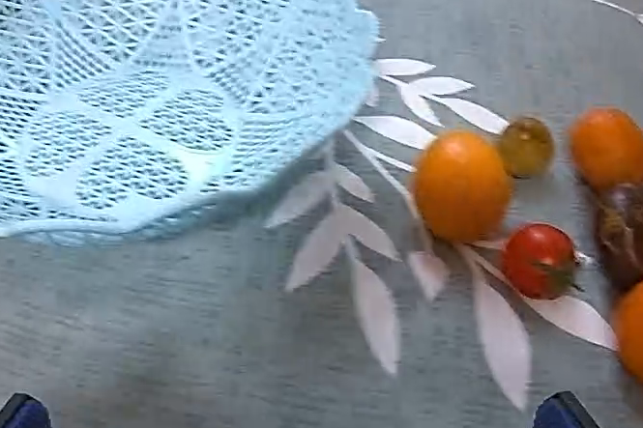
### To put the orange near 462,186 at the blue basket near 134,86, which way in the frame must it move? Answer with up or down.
Up

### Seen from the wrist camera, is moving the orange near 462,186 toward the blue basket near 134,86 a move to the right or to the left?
Left

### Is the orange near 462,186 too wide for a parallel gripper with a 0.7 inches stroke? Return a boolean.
True

